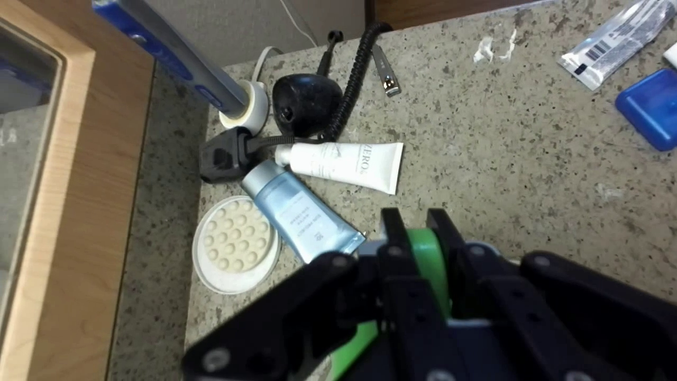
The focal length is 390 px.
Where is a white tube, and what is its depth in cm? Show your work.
Pixel: (343, 164)
Edge pixels: (276, 149), (399, 169)
Size in the image = √((399 - 276)² + (169 - 149)²) = 125 px
Actual size ≈ 11.2 cm
Depth = focal length · actual size / size in the image = 390 · 11.2 / 125 = 34.9 cm
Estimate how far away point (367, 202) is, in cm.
34.2
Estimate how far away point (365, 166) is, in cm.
33.0
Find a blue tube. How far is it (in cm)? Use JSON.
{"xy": [306, 211], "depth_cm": 33.7}
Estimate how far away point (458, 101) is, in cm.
33.9
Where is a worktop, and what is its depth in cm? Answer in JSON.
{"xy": [475, 159], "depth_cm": 32.1}
